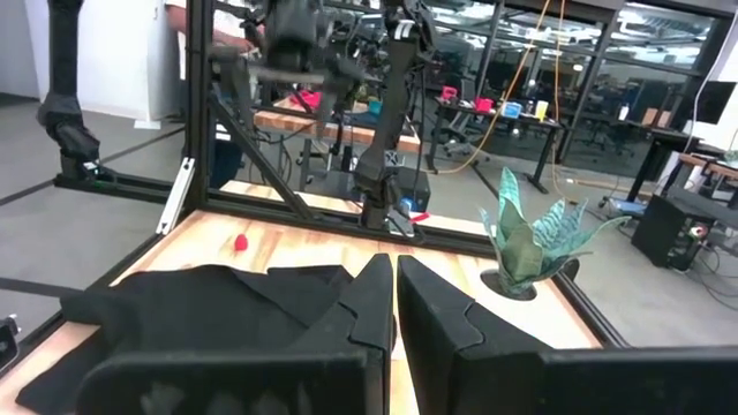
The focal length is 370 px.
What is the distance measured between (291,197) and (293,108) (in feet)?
4.21

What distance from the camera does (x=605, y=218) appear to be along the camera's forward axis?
370.2cm

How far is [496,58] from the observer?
4.31 m

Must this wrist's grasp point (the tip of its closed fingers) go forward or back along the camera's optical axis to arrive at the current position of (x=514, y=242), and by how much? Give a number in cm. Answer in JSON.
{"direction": "forward", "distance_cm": 36.5}

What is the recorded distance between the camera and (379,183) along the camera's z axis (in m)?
0.73

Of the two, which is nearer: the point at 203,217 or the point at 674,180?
the point at 203,217

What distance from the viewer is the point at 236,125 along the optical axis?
2.249 feet

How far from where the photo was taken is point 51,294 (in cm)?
161.7

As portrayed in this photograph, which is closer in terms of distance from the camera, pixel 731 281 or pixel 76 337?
pixel 76 337

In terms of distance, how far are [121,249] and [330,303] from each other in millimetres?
1966

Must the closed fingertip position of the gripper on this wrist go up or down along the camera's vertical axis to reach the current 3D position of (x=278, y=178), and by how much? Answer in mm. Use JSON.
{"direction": "up", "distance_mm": 72}

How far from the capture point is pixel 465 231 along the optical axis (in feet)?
2.81

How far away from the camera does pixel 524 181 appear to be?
14.438 feet

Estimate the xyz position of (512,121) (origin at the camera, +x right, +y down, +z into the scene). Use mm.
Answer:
(1583, -911, 4054)

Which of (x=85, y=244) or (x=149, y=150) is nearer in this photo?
(x=85, y=244)

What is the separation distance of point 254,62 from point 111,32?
13.841 ft

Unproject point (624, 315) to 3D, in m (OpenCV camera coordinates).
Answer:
(1.521, 0.646, 2.191)

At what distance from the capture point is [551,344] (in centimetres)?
55.2

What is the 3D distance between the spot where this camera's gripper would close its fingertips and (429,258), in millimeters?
636

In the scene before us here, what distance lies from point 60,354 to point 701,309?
10.639ft

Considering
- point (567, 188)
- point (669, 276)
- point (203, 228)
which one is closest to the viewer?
point (203, 228)

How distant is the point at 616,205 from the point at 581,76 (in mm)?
1641

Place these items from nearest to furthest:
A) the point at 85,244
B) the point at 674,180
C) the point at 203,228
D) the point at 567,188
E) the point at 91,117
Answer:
the point at 203,228 → the point at 85,244 → the point at 674,180 → the point at 91,117 → the point at 567,188

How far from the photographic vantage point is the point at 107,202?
8.074 feet

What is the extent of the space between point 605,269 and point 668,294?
384 mm

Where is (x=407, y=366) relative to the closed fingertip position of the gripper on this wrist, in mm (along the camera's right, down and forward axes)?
(41, 180, 355)

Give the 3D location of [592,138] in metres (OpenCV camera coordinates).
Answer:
(2.786, -0.825, 4.599)
